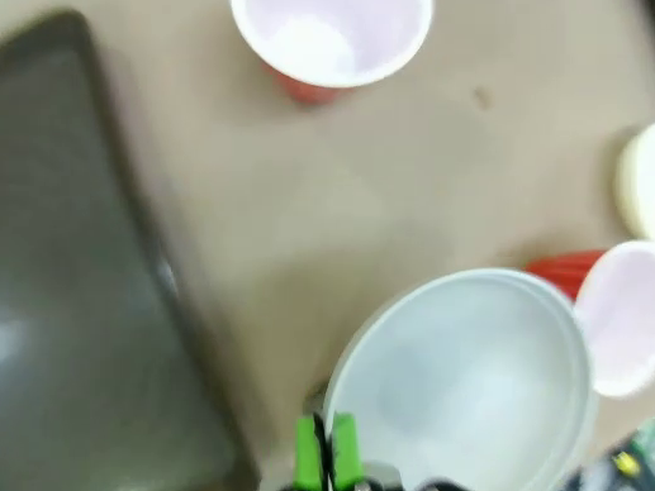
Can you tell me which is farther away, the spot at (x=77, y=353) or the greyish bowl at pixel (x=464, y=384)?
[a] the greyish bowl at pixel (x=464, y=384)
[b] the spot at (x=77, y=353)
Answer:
[b]
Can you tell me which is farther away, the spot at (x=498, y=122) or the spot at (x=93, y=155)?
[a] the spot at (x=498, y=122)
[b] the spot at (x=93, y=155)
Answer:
[a]
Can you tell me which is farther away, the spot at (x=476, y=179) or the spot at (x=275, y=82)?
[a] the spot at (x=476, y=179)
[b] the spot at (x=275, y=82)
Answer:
[a]
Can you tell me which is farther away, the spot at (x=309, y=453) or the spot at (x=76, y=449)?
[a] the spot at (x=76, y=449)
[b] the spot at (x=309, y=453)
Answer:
[a]
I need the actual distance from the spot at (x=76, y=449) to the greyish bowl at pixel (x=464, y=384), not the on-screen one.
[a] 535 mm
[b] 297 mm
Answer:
[b]
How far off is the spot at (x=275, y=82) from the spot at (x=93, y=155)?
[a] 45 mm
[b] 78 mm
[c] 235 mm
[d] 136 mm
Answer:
[d]
